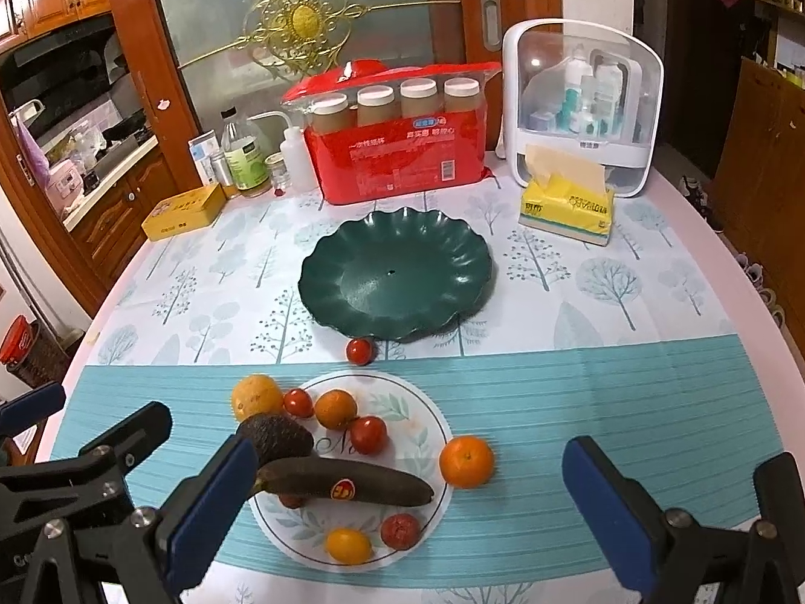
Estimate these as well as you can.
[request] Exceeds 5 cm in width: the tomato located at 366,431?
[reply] no
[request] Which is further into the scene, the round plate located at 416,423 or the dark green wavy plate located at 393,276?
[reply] the dark green wavy plate
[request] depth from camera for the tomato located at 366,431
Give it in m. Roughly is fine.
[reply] 0.32 m
